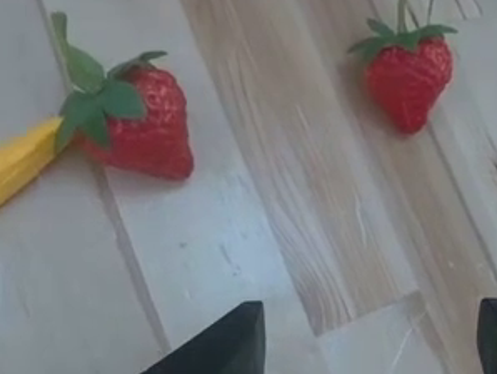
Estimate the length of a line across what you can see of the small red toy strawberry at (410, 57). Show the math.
Real size ≈ 3.4 cm
Edge pixels: (373, 97), (442, 25)
Apparent size = √((442 − 373)² + (97 − 25)²) = 100 px
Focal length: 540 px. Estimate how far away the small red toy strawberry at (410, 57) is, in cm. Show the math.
Distance from the camera = focal length × real size / apparent size = 540 × 3.4 / 100 = 18.4 cm
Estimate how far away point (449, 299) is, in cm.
19.9
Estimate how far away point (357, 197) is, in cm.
19.7
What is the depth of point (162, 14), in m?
0.189
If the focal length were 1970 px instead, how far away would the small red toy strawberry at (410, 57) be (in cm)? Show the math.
Distance from the camera = focal length × real size / apparent size = 1970 × 3.4 / 100 = 67.0 cm
